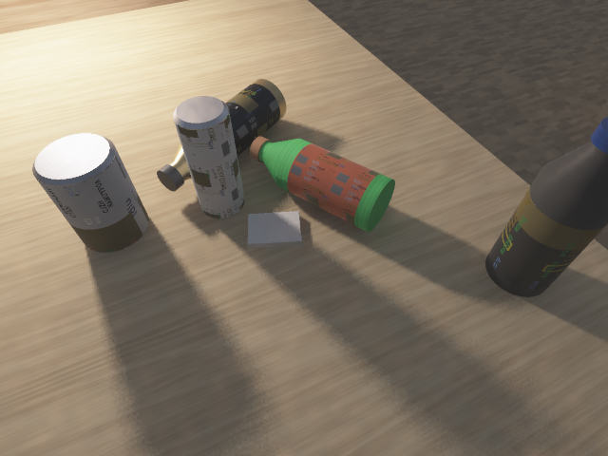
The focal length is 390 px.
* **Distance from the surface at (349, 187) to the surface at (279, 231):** 9.2 cm
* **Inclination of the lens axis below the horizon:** 51 deg
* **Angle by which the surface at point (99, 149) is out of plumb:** 90 deg
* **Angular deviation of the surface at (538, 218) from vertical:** 0 deg
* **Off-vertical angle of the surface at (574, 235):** 0 deg
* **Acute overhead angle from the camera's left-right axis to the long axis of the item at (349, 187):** 35 deg
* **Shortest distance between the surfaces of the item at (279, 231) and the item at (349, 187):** 1.5 cm
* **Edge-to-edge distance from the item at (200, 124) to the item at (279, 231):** 1.4 cm
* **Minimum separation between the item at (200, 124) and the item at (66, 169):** 6.1 cm
